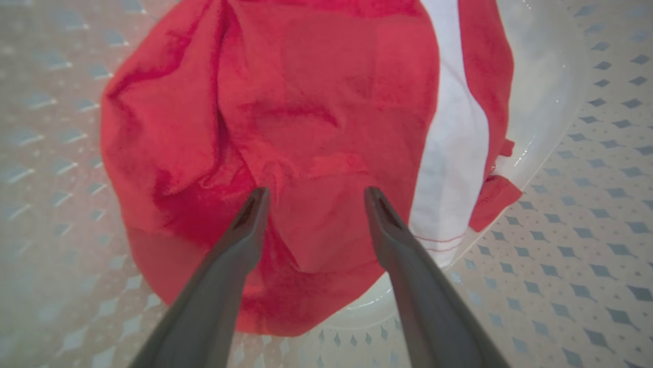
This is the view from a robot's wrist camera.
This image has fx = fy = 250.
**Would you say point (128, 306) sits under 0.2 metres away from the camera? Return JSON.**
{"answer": true}

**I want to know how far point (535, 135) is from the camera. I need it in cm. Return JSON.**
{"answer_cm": 15.4}

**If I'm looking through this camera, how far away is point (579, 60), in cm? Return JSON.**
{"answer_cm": 13.9}

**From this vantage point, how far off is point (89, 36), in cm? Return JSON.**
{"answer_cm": 8.0}

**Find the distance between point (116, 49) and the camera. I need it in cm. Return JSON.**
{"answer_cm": 9.2}

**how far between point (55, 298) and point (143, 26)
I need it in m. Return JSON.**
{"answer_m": 0.109}

